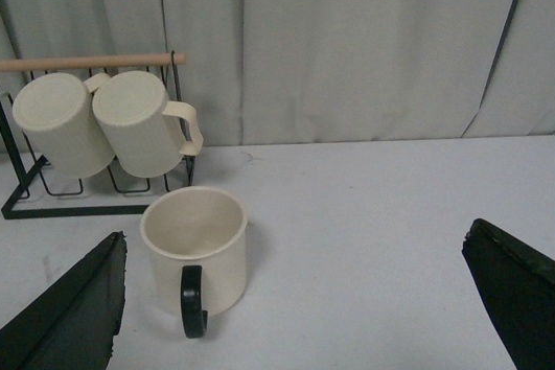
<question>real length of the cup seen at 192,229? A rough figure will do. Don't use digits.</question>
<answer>One hundred twenty millimetres.</answer>
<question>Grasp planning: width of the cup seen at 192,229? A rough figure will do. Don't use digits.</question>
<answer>Eighty-one millimetres.</answer>
